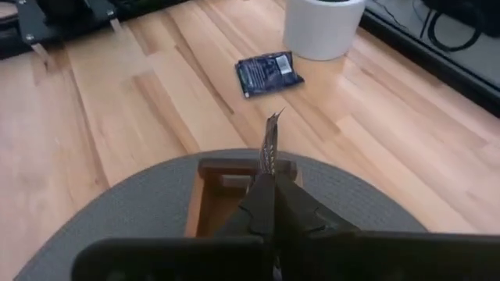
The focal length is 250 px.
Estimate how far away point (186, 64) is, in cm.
33.5
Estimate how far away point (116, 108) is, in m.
0.294
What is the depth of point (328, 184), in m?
0.235
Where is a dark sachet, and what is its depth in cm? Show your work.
Pixel: (266, 72)
Opposite edges: (240, 80), (292, 67)
Span in pixels = √((292 - 240)² + (80 - 67)²) = 54 px
Physical span ≈ 6.5 cm
Depth = focal length × physical span / span in pixels = 250 × 6.5 / 54 = 30.1 cm
